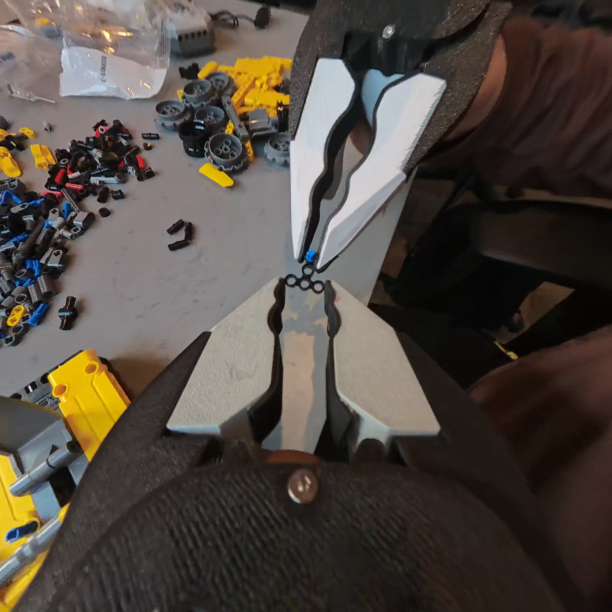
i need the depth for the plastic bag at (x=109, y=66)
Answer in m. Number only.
0.281

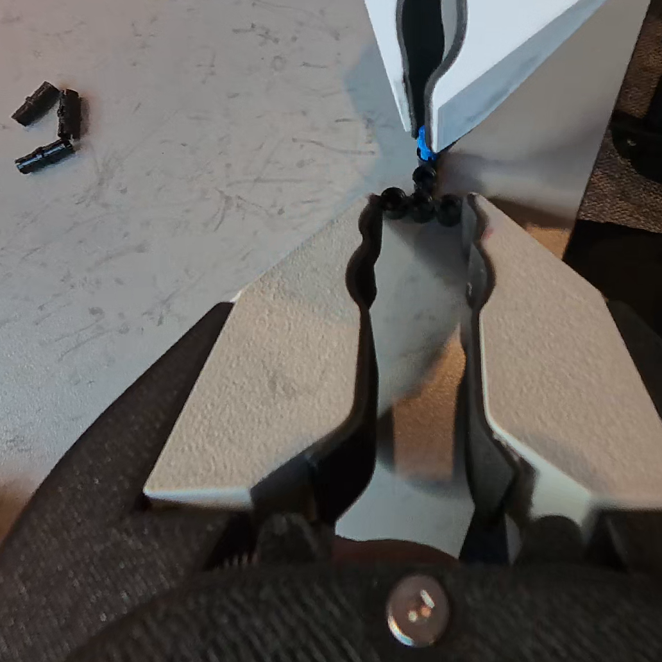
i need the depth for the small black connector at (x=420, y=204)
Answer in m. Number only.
0.144

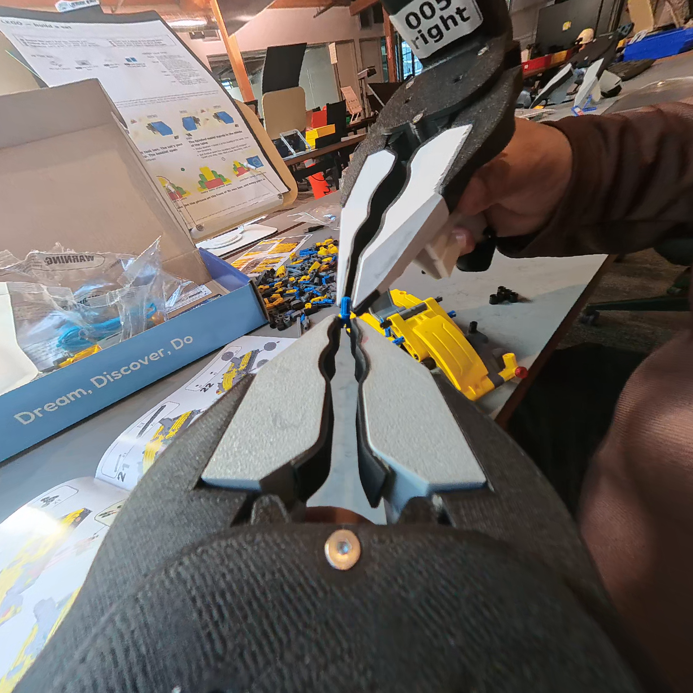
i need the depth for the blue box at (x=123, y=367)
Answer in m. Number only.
0.281

